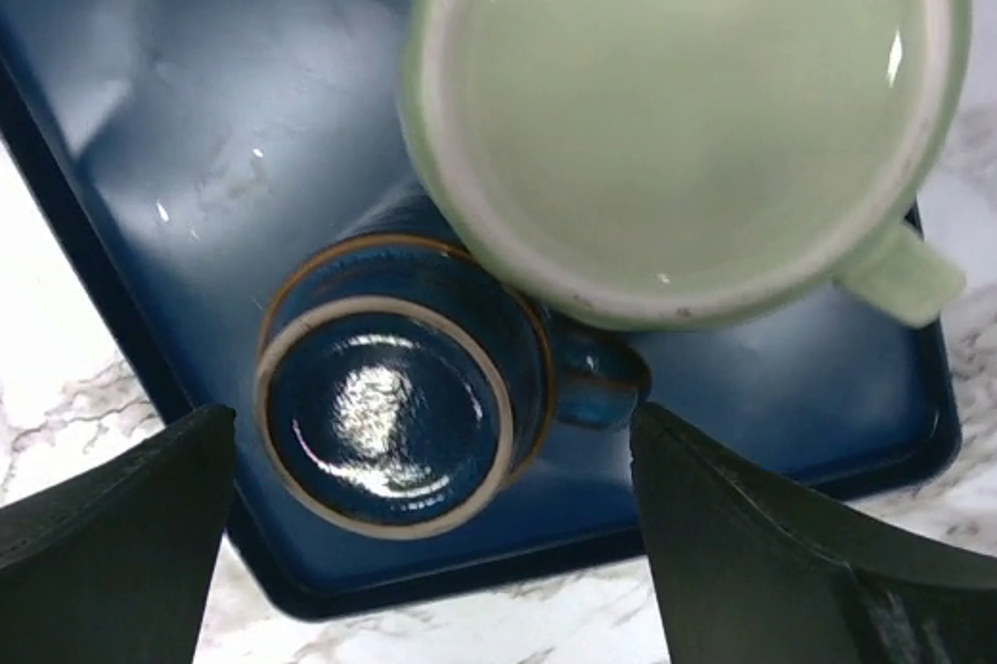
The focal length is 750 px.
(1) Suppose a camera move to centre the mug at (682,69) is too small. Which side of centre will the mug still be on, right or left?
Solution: Right.
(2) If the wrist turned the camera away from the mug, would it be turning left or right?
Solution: Left.
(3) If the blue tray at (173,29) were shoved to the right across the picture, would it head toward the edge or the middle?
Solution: The middle.
